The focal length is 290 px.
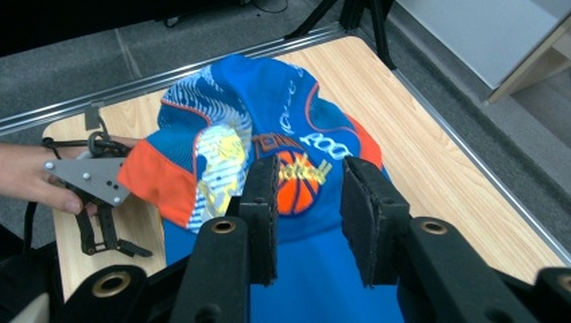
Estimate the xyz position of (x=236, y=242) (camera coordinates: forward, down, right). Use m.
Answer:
(0.063, 0.018, -0.010)

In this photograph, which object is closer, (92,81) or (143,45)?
(92,81)

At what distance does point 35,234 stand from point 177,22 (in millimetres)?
1154

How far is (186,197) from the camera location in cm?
18.1

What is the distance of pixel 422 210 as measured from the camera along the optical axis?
0.425m

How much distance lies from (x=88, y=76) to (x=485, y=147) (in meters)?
1.771

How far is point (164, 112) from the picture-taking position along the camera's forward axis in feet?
0.778

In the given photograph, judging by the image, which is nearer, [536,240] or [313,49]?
[536,240]

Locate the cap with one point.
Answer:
(296, 135)

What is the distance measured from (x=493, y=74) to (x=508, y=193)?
53.6 centimetres

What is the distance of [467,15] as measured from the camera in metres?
1.267

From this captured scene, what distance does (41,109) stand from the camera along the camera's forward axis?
1165 millimetres

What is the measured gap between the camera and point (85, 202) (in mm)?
310

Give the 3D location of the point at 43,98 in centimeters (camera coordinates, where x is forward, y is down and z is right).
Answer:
(122.7, -26.3, -101.9)

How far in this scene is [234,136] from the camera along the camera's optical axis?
0.546 feet

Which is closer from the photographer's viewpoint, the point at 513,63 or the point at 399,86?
the point at 399,86

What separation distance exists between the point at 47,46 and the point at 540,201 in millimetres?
2239

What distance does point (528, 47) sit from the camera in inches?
44.74
